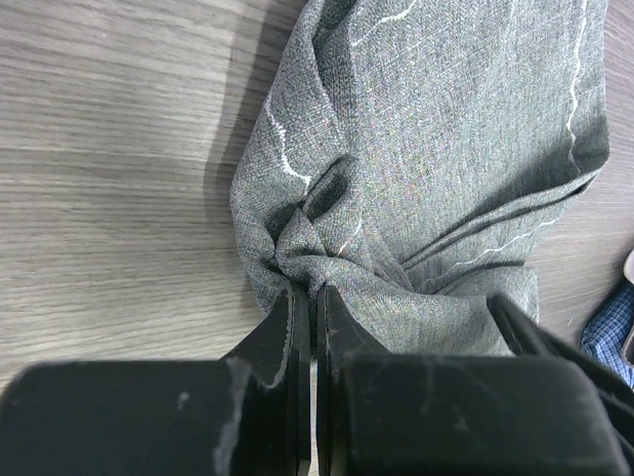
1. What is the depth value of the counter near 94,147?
approximately 11.4 cm
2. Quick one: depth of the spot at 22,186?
approximately 10.8 cm
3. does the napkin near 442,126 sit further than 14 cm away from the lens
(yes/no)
yes
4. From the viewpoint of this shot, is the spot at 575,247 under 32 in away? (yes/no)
yes
